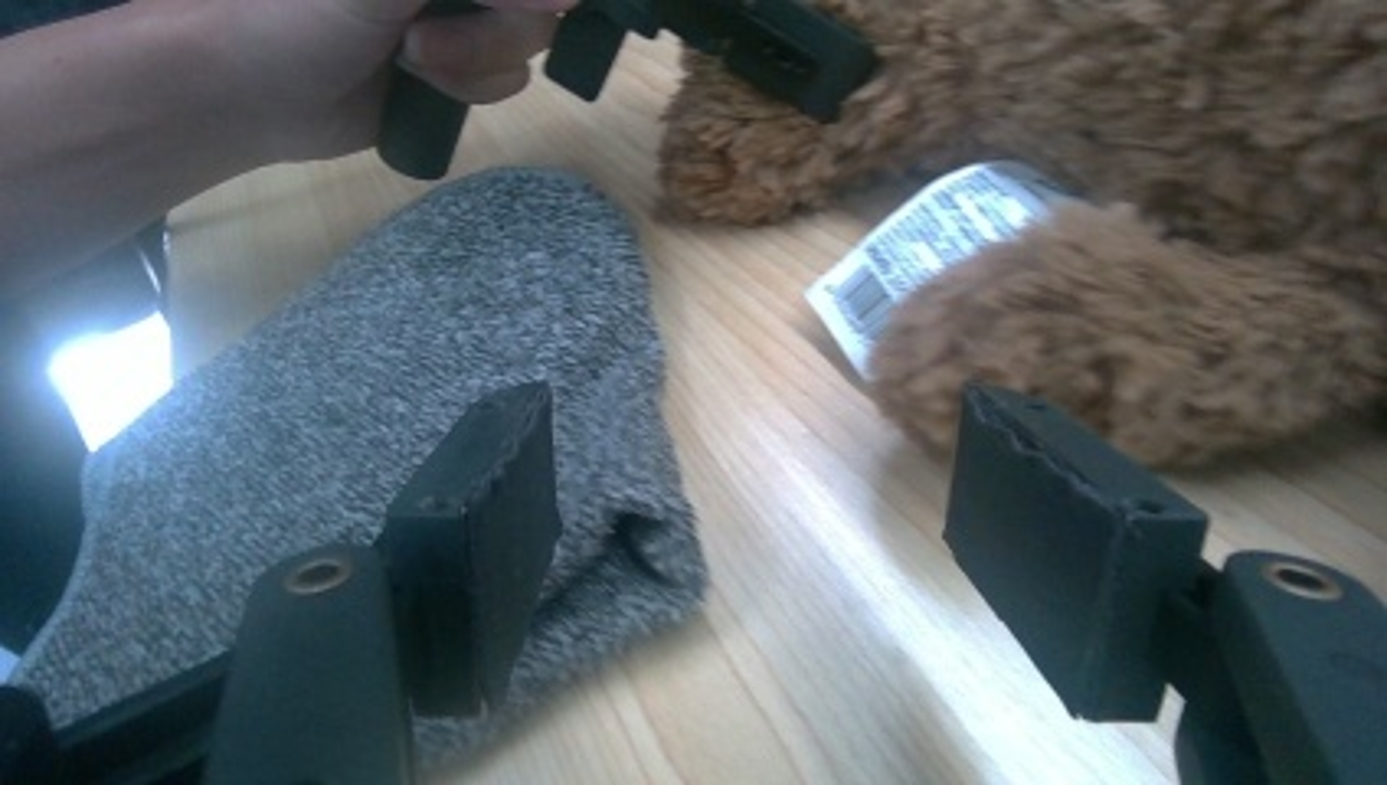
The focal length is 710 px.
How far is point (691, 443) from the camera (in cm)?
17.4
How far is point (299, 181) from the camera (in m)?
0.310
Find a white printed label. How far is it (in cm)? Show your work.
Position in the image: (969, 210)
Endpoints: (834, 334), (1024, 168)
Span in the image = sqrt((1024 - 834)^2 + (334 - 168)^2) = 252 px
Physical span ≈ 6.4 cm
Distance = focal length * physical span / span in the image = 710 * 6.4 / 252 = 18.0 cm
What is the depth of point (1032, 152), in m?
0.181
